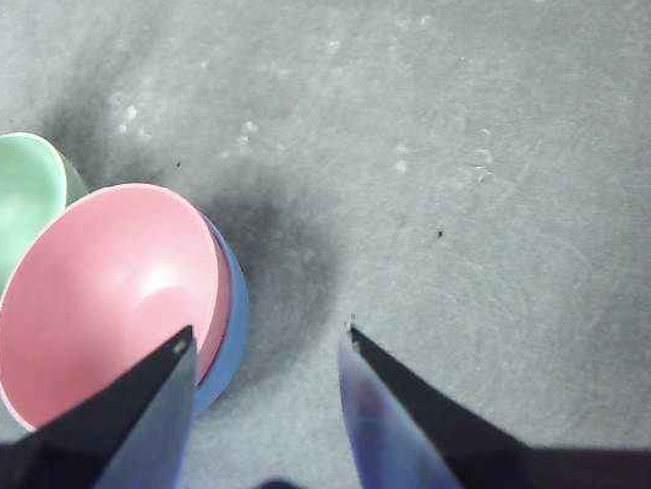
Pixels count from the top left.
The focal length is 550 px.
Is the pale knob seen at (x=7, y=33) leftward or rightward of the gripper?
Not in frame
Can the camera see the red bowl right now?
Yes
